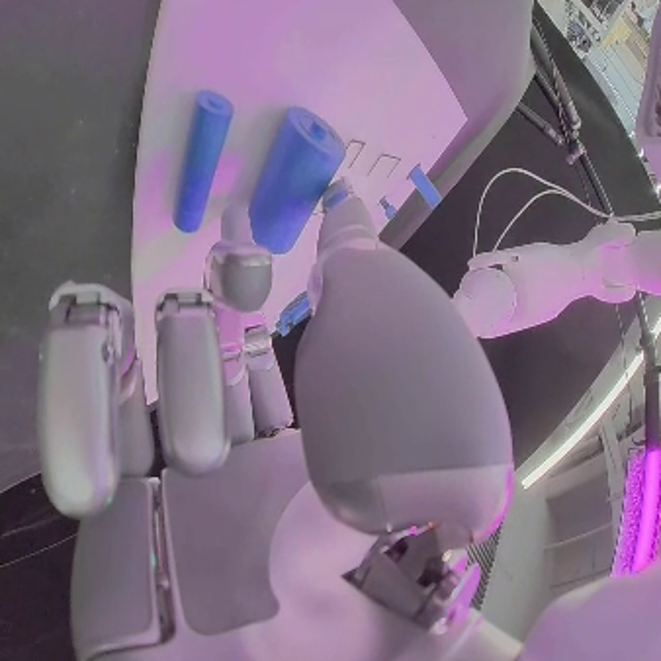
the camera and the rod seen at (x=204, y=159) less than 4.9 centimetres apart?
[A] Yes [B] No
[B] No
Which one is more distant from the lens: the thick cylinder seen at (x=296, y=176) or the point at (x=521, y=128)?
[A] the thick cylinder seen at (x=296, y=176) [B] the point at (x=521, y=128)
[B] the point at (x=521, y=128)
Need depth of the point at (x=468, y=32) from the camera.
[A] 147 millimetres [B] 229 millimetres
[A] 147 millimetres
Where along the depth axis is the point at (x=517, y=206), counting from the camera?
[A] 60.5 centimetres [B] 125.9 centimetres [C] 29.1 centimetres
[A] 60.5 centimetres
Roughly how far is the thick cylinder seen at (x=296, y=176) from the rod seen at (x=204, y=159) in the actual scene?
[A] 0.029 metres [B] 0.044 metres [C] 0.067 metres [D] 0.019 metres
[B] 0.044 metres
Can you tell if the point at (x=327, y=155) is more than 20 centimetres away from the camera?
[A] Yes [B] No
[B] No
